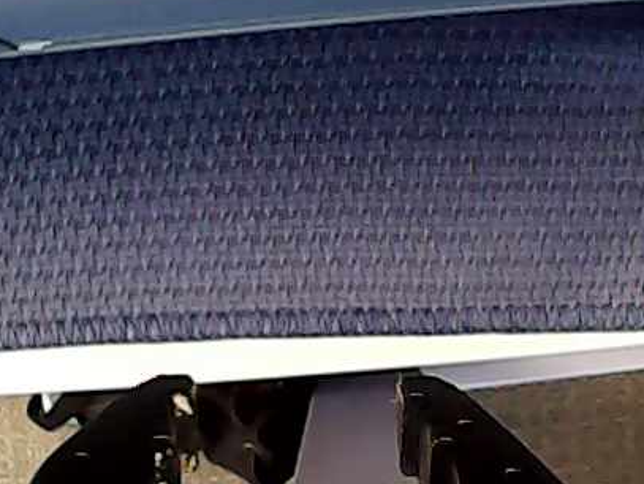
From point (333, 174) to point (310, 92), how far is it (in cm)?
2.7

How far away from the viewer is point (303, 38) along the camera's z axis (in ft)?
1.09

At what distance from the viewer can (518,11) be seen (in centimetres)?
33.0

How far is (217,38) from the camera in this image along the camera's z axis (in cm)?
33.2

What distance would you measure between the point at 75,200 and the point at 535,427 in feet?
1.19

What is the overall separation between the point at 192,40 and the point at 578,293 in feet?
0.49

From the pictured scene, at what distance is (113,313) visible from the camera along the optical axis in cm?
34.3

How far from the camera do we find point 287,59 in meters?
0.33

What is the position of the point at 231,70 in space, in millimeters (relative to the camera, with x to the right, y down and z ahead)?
(-29, -55, 333)

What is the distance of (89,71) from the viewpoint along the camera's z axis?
33.4 cm

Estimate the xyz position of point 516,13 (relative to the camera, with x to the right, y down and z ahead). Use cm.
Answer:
(6.3, -7.3, 33.0)

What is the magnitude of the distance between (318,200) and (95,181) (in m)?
0.07

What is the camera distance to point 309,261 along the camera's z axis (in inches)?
13.40

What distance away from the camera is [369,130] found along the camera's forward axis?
1.099 ft

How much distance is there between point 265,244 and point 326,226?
0.02m

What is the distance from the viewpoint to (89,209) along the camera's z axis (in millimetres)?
340

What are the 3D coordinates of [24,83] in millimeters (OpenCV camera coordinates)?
(-98, -52, 335)

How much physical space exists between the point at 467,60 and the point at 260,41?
0.07 meters
